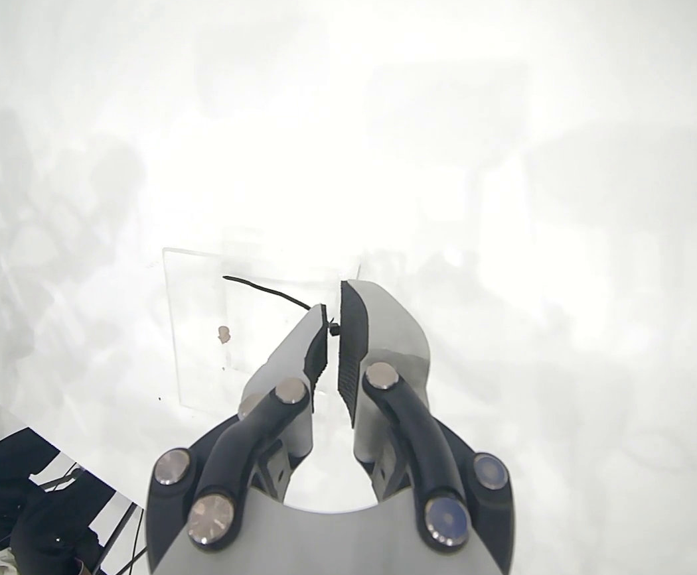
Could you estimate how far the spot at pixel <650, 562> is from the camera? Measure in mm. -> Close to 163 mm.
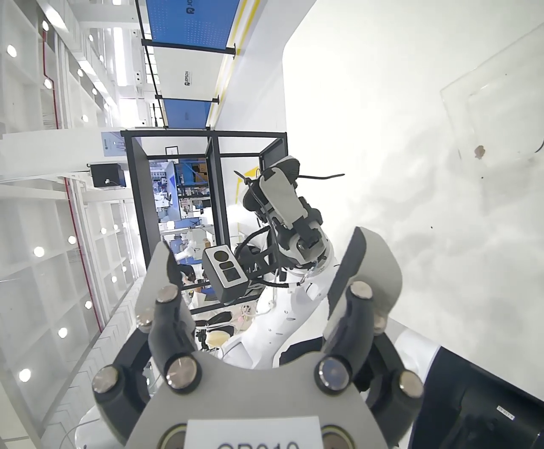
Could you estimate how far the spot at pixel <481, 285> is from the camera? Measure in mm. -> Close to 205 mm.
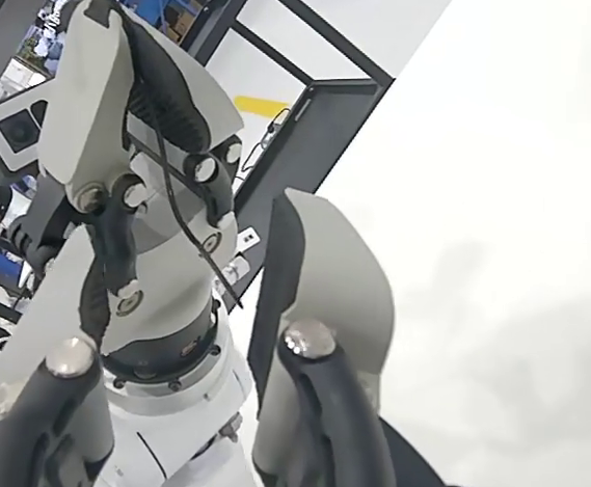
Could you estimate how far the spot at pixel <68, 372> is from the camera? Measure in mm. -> Close to 80 mm.
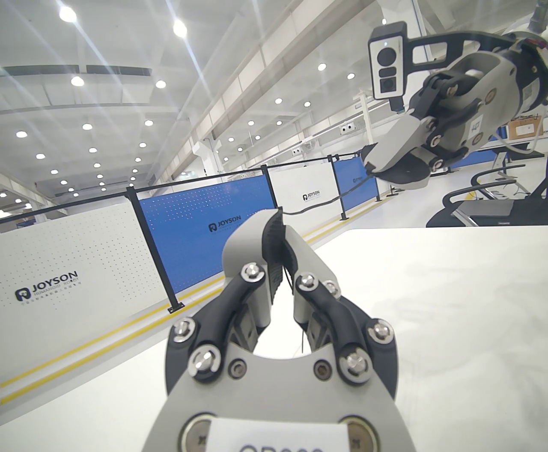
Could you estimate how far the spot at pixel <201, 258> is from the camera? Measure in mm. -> Close to 2179 mm.
